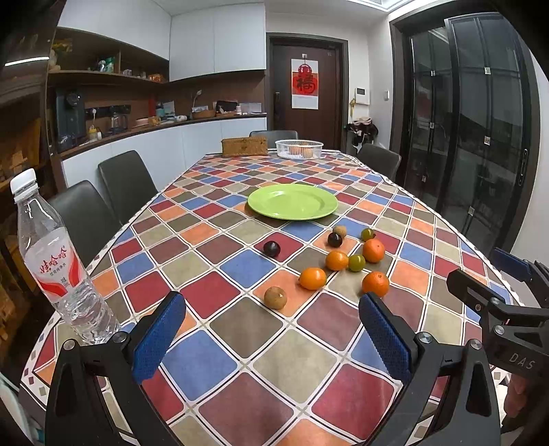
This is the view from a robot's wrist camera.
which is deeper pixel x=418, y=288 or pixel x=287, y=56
pixel x=287, y=56
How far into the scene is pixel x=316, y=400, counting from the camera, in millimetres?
153
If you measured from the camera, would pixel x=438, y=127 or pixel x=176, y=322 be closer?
pixel x=176, y=322
